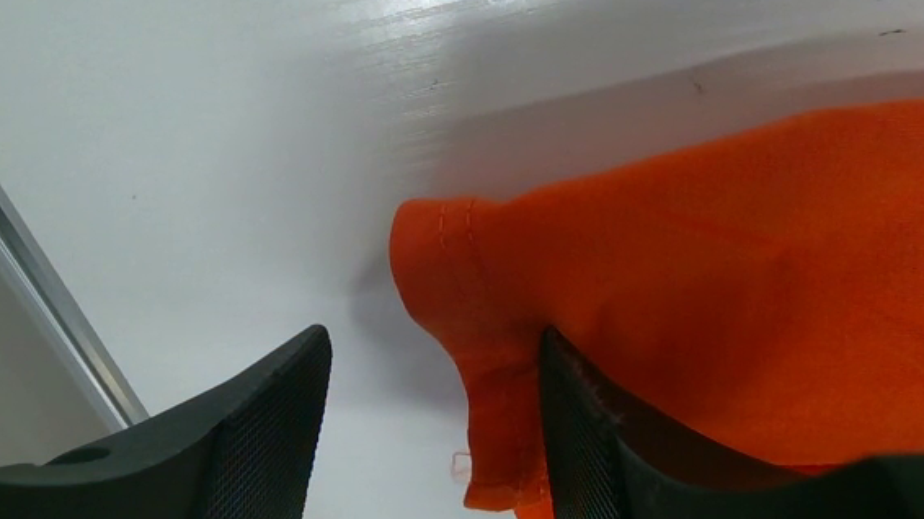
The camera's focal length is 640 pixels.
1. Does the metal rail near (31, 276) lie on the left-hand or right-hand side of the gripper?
left
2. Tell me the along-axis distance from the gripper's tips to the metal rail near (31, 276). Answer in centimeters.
3.7 centimeters
